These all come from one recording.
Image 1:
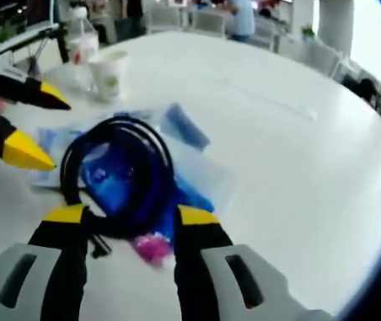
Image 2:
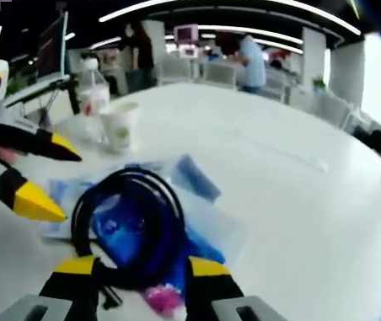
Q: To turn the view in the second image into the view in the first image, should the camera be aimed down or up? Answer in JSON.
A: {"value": "down"}
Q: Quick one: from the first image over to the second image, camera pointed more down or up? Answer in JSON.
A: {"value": "up"}
